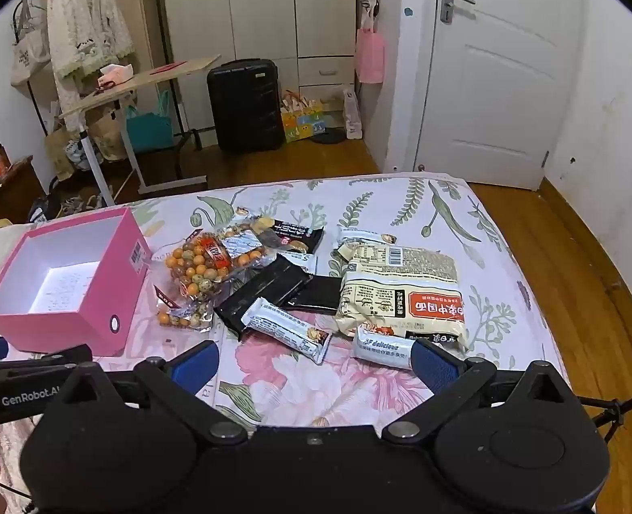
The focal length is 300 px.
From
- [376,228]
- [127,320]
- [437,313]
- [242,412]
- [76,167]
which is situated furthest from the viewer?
[76,167]

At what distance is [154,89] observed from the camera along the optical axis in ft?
4.721

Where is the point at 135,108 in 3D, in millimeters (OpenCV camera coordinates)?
(-1056, -898, 1388)

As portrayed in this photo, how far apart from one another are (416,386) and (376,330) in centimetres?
8.2

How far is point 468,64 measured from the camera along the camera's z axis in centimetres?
98.3

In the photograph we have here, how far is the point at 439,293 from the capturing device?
34.7cm

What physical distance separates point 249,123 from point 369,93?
666 mm

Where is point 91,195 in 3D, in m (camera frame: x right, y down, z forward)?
(-1.322, -0.387, 1.390)

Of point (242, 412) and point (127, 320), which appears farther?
point (127, 320)

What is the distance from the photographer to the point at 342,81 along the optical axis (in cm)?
162.0

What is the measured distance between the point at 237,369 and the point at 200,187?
1.284 meters

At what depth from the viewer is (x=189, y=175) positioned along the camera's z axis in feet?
4.921

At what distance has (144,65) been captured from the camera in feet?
4.300

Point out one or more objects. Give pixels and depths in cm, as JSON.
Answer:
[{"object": "white door", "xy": [496, 83], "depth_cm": 102.2}, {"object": "brown wood floor", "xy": [561, 253], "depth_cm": 110.4}, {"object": "white wrapped snack bar", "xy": [287, 327], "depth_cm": 33.1}]

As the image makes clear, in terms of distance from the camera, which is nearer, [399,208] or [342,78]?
[399,208]

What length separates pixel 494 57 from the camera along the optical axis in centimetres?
93.4

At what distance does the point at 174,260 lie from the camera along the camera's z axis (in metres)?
0.385
